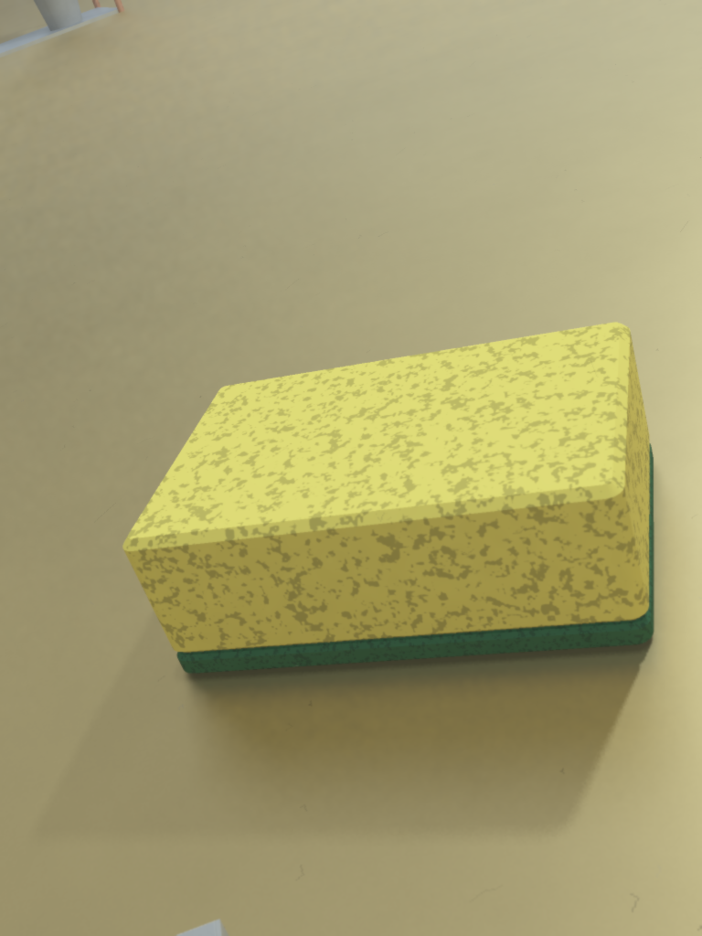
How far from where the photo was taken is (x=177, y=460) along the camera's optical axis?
0.894ft

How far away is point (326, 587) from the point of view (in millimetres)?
239

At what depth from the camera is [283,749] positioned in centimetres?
23.5

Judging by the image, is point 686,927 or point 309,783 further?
point 309,783

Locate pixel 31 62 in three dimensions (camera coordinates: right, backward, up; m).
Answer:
(-0.437, -1.503, 0.555)

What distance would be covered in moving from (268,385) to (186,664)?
0.255 feet

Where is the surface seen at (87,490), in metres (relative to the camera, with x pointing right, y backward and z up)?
(-0.088, -0.365, -0.007)

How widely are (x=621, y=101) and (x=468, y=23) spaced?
1.074ft

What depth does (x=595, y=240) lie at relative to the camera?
1.363 ft

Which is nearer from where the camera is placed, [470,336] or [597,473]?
[597,473]

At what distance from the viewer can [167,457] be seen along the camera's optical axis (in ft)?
1.208

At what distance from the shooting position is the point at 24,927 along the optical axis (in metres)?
0.215

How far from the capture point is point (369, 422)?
0.259 metres

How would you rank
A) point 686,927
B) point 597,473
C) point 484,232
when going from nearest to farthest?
point 686,927, point 597,473, point 484,232

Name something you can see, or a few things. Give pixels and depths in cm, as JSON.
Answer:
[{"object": "sponge", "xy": [410, 510], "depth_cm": 22.4}]

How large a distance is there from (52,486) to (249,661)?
0.147m

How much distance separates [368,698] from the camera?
0.240 metres

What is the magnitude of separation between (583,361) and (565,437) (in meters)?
0.032
